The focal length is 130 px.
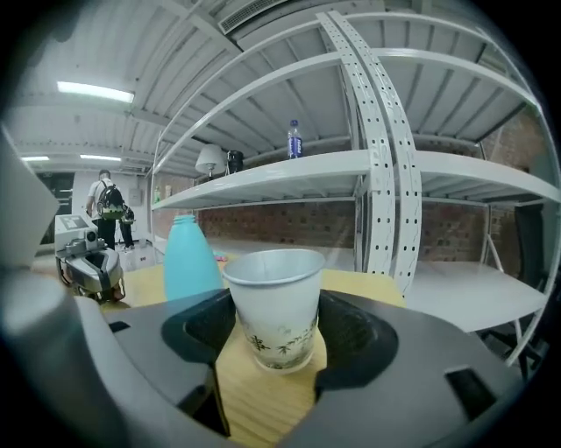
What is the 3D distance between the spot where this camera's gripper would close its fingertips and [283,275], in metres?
0.016

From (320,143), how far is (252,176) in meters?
0.719

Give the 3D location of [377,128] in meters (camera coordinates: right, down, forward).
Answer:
(0.227, -0.220, 0.219)

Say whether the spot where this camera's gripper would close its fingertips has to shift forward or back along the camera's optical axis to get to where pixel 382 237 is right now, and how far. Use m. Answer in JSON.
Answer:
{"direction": "forward", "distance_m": 0.134}

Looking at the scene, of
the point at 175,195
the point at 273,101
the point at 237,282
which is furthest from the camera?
the point at 175,195

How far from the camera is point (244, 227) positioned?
1304 mm

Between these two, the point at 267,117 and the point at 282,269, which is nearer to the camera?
the point at 282,269

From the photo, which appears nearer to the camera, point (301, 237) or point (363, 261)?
point (363, 261)

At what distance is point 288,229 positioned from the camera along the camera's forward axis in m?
1.067

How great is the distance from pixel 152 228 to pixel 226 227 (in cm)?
89.6

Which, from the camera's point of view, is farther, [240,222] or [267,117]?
[240,222]

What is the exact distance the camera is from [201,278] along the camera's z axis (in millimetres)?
135

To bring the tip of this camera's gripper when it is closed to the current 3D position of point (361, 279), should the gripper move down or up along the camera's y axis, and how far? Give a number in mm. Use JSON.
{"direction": "down", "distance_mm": 65}

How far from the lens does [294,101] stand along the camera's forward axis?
1.652ft

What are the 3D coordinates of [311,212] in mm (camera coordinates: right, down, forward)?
(254, -94, 964)

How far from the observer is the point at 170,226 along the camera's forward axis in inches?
94.46

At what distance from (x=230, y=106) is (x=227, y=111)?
9.0cm

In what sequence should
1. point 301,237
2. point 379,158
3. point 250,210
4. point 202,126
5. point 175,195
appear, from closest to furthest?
point 379,158, point 202,126, point 175,195, point 301,237, point 250,210

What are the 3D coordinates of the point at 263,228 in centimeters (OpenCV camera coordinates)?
(-12.5, 3.6, 119.2)

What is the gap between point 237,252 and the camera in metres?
0.864

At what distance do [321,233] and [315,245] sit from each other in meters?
0.104

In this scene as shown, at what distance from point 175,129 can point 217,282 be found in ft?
5.598

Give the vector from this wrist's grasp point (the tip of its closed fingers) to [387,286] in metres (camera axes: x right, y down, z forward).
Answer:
(0.224, 0.070, 0.099)

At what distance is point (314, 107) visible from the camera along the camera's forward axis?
52.8cm

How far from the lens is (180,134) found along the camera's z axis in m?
1.121

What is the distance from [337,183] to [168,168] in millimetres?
1580

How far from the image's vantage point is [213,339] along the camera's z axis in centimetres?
6.3
